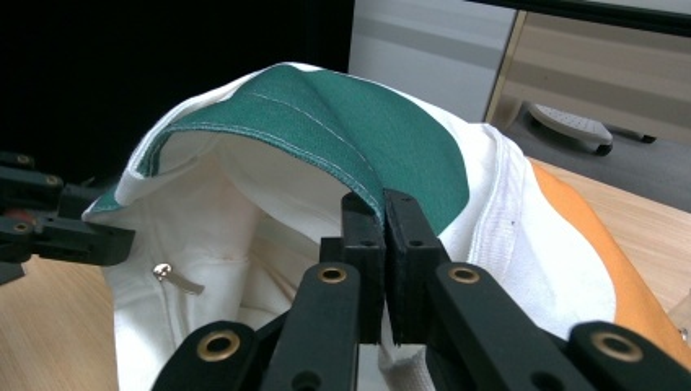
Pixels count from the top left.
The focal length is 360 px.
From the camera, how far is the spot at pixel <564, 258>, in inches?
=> 6.9 inches or so.
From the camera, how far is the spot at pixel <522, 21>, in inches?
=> 49.3 inches or so.
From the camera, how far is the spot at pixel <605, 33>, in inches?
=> 44.6 inches or so.
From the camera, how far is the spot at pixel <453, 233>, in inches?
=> 5.4 inches or so.
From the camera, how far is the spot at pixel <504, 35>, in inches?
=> 50.4 inches or so.
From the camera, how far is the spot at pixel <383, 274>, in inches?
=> 3.2 inches or so.
